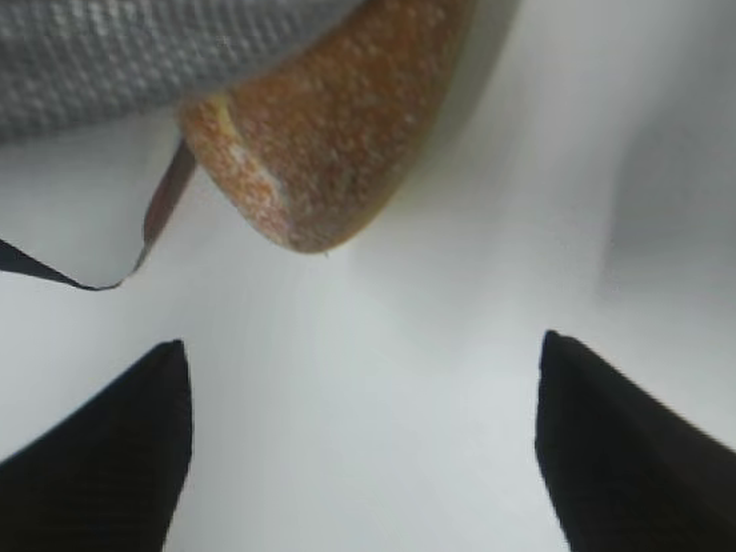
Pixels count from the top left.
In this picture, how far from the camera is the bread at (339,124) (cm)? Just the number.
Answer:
11.8
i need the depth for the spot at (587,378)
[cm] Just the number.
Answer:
10.0
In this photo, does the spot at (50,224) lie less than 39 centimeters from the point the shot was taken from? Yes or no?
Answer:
yes
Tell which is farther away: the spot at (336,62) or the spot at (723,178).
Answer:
spot at (723,178)
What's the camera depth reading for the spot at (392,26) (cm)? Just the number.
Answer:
11.1
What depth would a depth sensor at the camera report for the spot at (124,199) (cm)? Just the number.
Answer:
18.3
